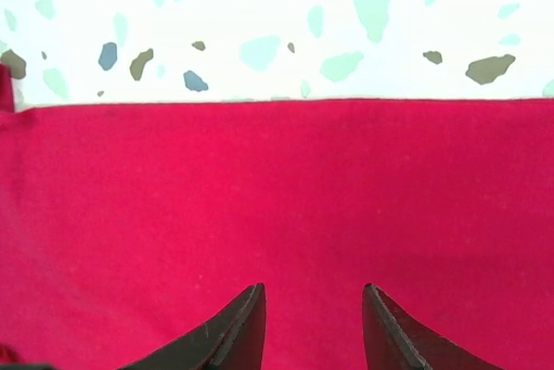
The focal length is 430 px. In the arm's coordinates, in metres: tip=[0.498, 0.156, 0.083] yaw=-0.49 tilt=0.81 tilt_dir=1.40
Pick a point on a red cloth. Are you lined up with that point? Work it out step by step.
Red cloth: pixel (116, 221)
Going straight down, the gripper lands at: (354, 265)
Error right in the image ≈ -0.143 m
Error up in the image ≈ 0.019 m
Image right, in the arm's axes = (cos(yaw), sin(yaw)) = (cos(-0.49), sin(-0.49)) = (0.882, -0.471)
Image up, in the arm's axes = (-sin(yaw), cos(yaw)) = (0.471, 0.882)
Move = error right × image right + error up × image up = -0.143 × (0.882, -0.471) + 0.019 × (0.471, 0.882) = (-0.117, 0.084) m
Target = tip + move = (0.498, 0.156) + (-0.117, 0.084) = (0.381, 0.240) m
Length of the move = √((-0.117)² + 0.084²) = 0.144 m
Lined up (within 0.02 m)? 0.144 ≥ 0.02, so no
